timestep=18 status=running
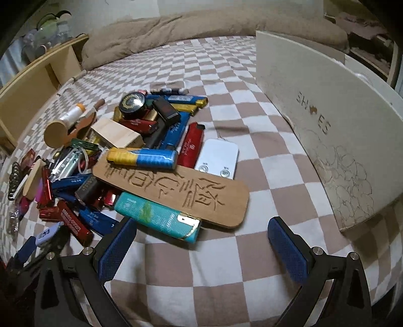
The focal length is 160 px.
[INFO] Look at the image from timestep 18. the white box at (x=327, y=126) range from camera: 10.6 centimeters
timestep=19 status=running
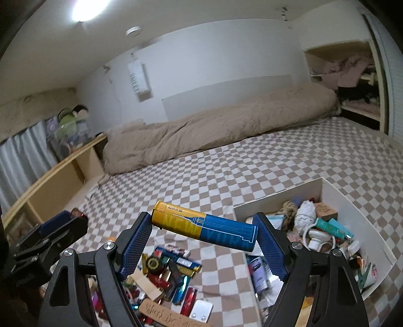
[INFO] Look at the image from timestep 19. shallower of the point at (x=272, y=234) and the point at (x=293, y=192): the point at (x=272, y=234)
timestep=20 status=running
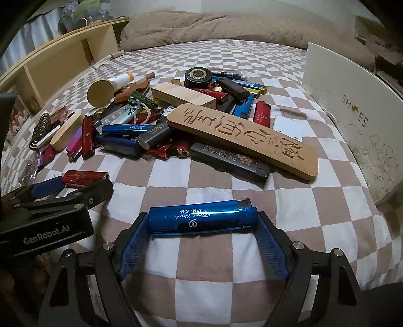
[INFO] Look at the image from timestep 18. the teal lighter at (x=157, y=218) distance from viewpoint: 11.6 centimeters
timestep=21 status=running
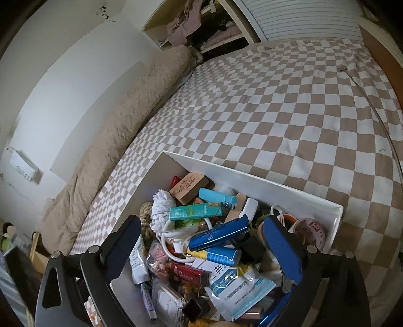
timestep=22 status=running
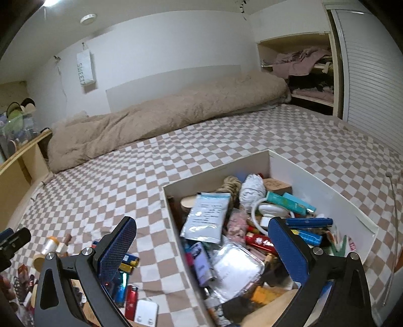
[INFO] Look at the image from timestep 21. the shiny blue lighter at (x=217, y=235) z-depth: 15.8 centimeters
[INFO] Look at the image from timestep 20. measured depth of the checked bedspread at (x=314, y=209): 10.4 centimeters
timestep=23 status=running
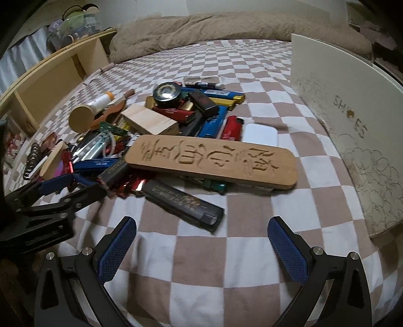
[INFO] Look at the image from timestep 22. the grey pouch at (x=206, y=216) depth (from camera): 25.8 centimeters
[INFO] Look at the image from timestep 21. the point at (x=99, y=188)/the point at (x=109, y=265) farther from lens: the point at (x=99, y=188)
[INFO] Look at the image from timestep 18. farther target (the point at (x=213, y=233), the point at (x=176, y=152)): the point at (x=176, y=152)
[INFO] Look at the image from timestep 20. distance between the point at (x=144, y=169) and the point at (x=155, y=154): 2.1 centimeters
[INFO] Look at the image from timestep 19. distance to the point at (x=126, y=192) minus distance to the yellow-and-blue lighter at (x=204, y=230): 69.7 centimeters
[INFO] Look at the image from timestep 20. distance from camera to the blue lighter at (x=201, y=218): 10.3 centimeters
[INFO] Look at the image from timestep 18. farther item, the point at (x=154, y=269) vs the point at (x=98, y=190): the point at (x=98, y=190)
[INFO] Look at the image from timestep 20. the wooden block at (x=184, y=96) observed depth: 19.6 centimeters
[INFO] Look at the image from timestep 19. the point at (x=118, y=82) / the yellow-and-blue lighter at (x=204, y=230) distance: 143.1 centimeters
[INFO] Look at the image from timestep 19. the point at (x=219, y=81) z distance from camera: 107.1 centimeters
